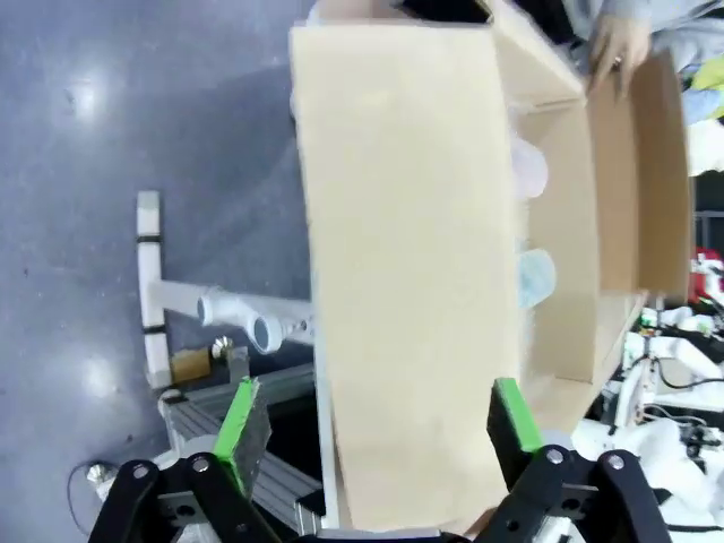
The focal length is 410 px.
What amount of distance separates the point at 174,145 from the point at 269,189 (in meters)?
0.306

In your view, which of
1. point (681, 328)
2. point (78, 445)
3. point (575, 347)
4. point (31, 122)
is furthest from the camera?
point (681, 328)

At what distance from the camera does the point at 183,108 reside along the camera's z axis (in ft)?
3.087

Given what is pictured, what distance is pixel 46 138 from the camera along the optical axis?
0.702 meters

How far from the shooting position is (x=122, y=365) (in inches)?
33.73

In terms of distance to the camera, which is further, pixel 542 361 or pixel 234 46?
pixel 234 46

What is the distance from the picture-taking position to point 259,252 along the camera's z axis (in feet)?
3.675

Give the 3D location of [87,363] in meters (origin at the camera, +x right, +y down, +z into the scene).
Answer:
(-0.642, 0.201, 0.797)

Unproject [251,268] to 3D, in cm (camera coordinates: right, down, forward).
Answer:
(-30.3, -2.6, 110.3)

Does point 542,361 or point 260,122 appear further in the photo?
point 260,122

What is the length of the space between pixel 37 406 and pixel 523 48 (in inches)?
43.02

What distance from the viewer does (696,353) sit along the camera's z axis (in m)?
1.670

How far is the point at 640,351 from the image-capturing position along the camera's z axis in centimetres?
194.6

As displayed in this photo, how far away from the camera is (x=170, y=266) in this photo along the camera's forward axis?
93.9 cm

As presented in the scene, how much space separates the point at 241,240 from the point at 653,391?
337.7 cm

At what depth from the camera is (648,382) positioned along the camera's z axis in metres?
2.516

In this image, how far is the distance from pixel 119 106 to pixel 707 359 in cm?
274.8

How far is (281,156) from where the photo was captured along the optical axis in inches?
45.68

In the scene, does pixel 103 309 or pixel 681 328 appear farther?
pixel 681 328

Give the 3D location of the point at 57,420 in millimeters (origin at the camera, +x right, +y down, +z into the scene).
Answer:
(-717, 335, 735)

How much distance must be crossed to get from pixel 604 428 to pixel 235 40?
158.8 cm

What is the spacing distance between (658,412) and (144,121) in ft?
16.583

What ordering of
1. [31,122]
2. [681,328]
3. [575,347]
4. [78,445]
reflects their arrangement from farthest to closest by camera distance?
[681,328] > [78,445] > [31,122] > [575,347]
